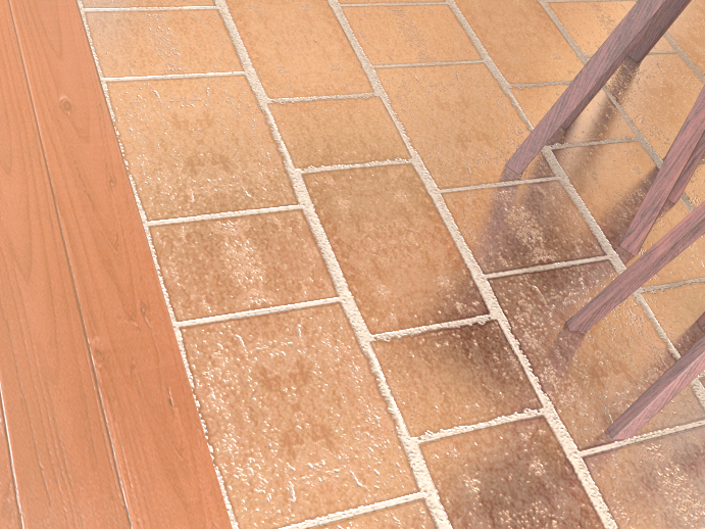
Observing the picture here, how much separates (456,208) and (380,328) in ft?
1.63

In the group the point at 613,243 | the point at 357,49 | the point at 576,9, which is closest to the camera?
the point at 613,243

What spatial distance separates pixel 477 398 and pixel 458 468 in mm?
194

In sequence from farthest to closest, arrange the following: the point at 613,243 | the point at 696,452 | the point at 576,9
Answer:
the point at 576,9
the point at 613,243
the point at 696,452

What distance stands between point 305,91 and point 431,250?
64 centimetres

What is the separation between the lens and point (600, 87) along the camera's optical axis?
2675 millimetres

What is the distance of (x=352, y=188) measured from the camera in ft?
8.02

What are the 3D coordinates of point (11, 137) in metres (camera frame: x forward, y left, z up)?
(2.25, 0.85, 0.32)

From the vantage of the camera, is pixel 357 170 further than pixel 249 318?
Yes

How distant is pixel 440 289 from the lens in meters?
2.30

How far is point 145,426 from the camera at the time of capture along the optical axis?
1861 mm

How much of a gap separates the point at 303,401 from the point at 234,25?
1.30 m

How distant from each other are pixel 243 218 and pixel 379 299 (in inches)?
15.8

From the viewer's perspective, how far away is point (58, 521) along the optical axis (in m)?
1.70

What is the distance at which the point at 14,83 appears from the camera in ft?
7.76

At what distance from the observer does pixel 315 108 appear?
261cm

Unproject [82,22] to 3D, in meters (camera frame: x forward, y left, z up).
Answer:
(2.58, 0.78, 0.69)

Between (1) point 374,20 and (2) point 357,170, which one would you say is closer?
(2) point 357,170

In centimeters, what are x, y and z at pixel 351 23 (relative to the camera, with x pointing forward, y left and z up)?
(290, 0, 77)

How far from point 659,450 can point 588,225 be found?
703mm

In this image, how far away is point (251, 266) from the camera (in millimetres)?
2191

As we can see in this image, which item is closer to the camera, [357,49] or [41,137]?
[41,137]

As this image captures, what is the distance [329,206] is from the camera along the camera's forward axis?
2.38m
